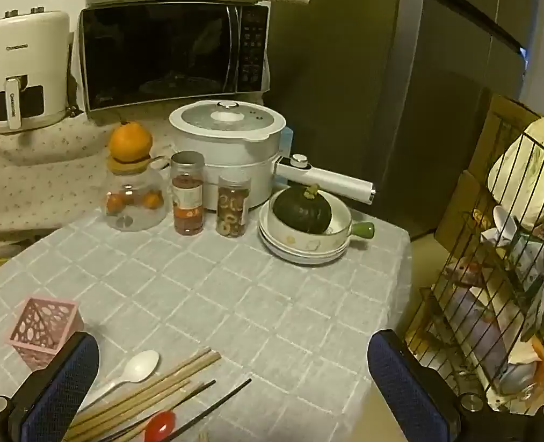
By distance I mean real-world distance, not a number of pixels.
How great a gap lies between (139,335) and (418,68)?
0.763 metres

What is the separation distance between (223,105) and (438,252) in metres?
0.937

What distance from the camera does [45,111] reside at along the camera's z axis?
620 millimetres

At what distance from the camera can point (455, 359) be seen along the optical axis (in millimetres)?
489

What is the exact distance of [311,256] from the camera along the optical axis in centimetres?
55.2

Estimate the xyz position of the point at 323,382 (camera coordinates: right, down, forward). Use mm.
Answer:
(73, 211, 398)

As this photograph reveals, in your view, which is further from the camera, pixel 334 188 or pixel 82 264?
pixel 334 188

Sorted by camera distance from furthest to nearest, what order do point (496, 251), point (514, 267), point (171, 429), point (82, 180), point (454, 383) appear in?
point (82, 180) > point (454, 383) > point (496, 251) > point (514, 267) > point (171, 429)

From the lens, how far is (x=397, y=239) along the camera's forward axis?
680mm

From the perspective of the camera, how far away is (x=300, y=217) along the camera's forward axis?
21.37 inches

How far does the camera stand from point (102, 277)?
0.485m

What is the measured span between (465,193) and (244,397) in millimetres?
1026

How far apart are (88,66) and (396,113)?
69.3cm

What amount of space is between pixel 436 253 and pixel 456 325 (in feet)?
2.216

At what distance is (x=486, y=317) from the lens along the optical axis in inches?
16.93

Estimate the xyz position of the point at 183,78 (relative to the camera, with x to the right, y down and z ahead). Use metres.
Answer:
(-0.200, -0.341, 0.712)

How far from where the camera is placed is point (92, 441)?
0.910ft

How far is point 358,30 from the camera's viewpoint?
71.3 centimetres

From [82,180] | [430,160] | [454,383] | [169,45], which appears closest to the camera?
[454,383]

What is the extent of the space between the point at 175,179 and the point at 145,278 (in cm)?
17.6

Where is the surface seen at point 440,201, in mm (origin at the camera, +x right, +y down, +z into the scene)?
(603, -77, 1076)

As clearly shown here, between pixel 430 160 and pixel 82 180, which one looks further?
pixel 430 160
